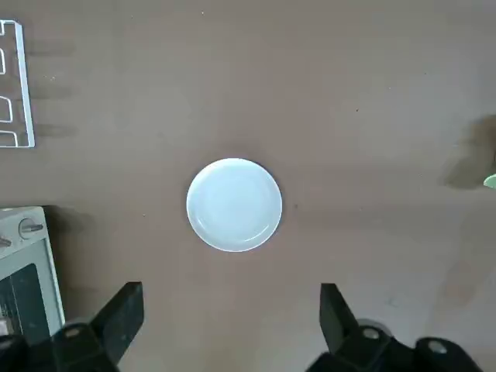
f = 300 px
Q1. Robot self-check: advance 580 millimetres in gripper direction; still short of the plate at (235, 199)? Yes or no?
A1. No.

